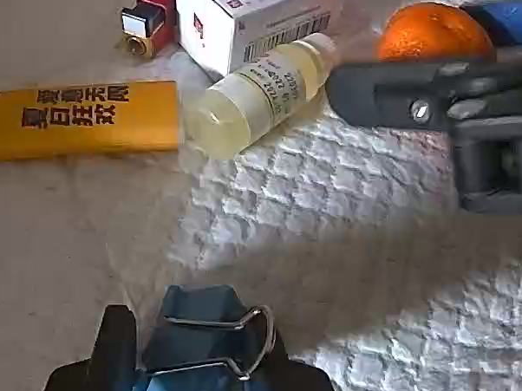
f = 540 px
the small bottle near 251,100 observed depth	0.147 meters
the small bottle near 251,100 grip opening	0.019 meters
